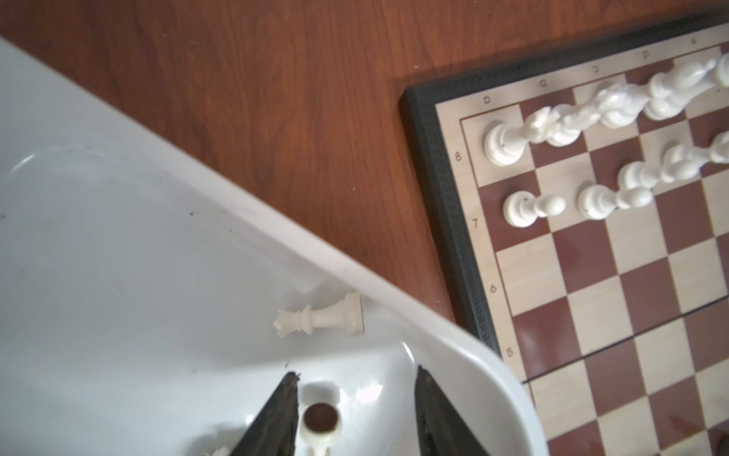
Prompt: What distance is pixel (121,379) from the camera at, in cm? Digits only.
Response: 12

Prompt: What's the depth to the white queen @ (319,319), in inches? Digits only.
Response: 5

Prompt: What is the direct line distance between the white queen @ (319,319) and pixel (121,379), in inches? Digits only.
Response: 4

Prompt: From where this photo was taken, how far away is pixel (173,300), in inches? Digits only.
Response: 5

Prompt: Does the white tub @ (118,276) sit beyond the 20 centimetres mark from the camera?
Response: No

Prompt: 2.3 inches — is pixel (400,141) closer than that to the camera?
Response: No

